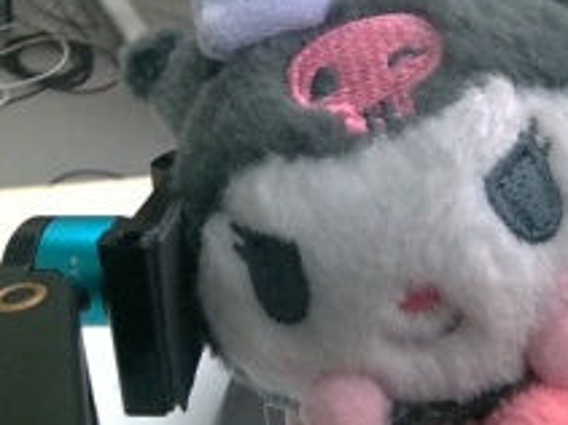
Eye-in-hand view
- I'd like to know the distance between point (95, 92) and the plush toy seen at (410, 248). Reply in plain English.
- The straight-line distance between point (95, 92) and the plush toy seen at (410, 248) is 141.0 centimetres.
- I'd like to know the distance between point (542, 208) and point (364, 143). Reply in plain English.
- The straight-line distance between point (542, 208) and point (364, 143) is 2.2 centimetres.
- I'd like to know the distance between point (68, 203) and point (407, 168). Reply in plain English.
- The straight-line distance between point (68, 203) and point (407, 168) is 27.7 centimetres.
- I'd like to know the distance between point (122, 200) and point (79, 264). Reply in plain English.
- The straight-line distance between point (122, 200) and point (79, 264) is 24.9 centimetres.
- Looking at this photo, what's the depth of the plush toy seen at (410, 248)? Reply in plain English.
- In camera coordinates, the plush toy seen at (410, 248) has a depth of 6.5 centimetres.
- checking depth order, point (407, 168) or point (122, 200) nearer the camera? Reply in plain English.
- In the comparison between point (407, 168) and point (122, 200), the closer to the camera is point (407, 168).
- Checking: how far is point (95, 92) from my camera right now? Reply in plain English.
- The distance from the camera to point (95, 92) comes out to 137.3 centimetres.
